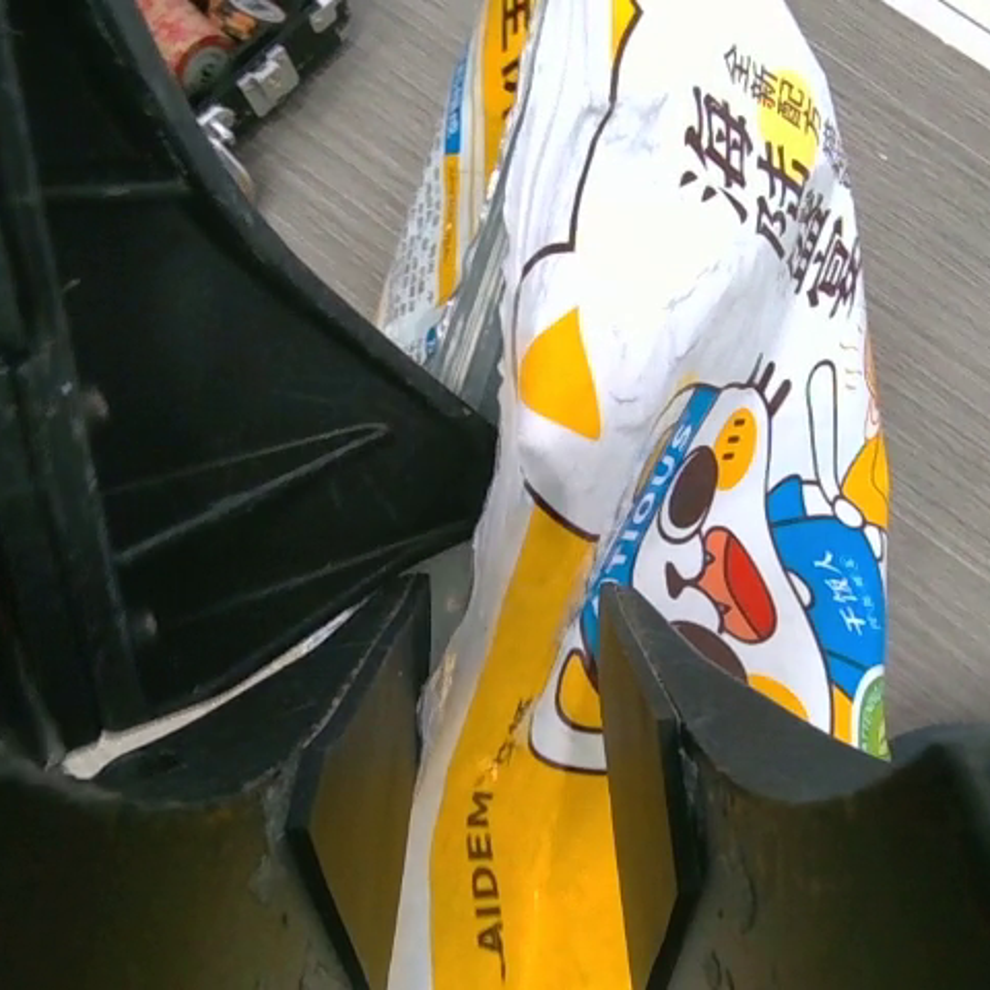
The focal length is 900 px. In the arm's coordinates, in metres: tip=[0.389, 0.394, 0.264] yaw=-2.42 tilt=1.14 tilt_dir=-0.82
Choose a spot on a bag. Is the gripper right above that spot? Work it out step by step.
Bag: pixel (689, 475)
Spot straight below the gripper: (505, 601)
Offset right in the image ≈ 0.036 m
Offset up in the image ≈ 0.031 m
Image right, in the arm's axes = (cos(yaw), sin(yaw)) = (cos(-2.42), sin(-2.42)) = (-0.751, -0.661)
Image up, in the arm's axes = (-sin(yaw), cos(yaw)) = (0.661, -0.751)
Move = offset right · image right + offset up · image up = 0.036 · (-0.751, -0.661) + 0.031 · (0.661, -0.751) = (-0.007, -0.047) m
Target = tip + move = (0.389, 0.394) + (-0.007, -0.047) = (0.382, 0.347) m
Length of the move = √((-0.007)² + (-0.047)²) = 0.048 m
Lined up (within 0.02 m)? 0.048 ≥ 0.02, so no
